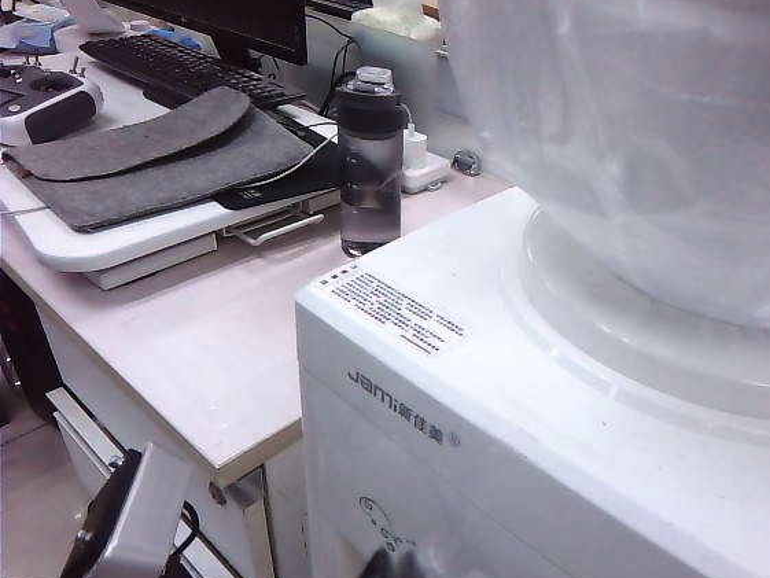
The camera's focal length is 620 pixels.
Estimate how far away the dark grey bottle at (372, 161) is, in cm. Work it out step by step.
True size ≈ 6.6 cm
Edge pixels: (341, 161), (402, 161)
Apparent size = 402 − 341 = 61 px
Distance = focal length × true size / apparent size = 620 × 6.6 / 61 = 67.1 cm
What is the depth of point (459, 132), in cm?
96.1
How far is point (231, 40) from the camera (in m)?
0.885
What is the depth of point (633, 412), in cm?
24.5
